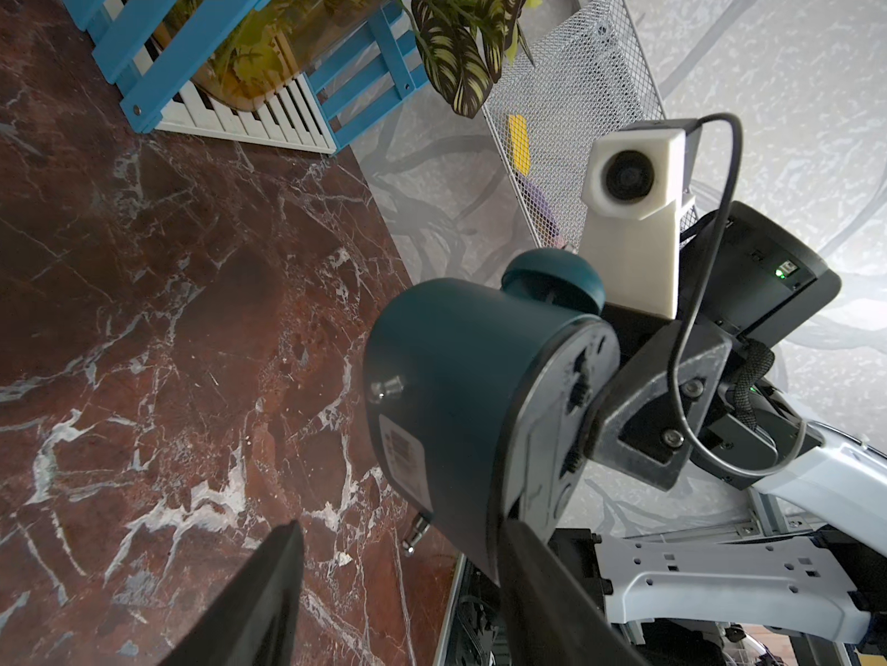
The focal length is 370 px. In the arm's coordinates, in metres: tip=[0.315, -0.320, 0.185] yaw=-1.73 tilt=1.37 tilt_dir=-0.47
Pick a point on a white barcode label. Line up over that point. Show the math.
White barcode label: pixel (403, 449)
Spot straight below the gripper: (85, 609)
Offset right in the image: about 0.004 m
Offset up in the image: about 0.025 m
Image right, in the arm's axes = (cos(yaw), sin(yaw)) = (cos(-1.73), sin(-1.73)) = (-0.159, -0.987)
Image up, in the arm's axes = (-sin(yaw), cos(yaw)) = (0.987, -0.159)
Move = offset right * image right + offset up * image up = 0.004 * (-0.159, -0.987) + 0.025 * (0.987, -0.159) = (0.024, -0.008) m
Target = tip + move = (0.315, -0.320) + (0.024, -0.008) = (0.339, -0.328) m
Length of the move = sqrt(0.024^2 + (-0.008)^2) = 0.025 m
Lined up already (within 0.02 m)? 0.025 >= 0.02, so no
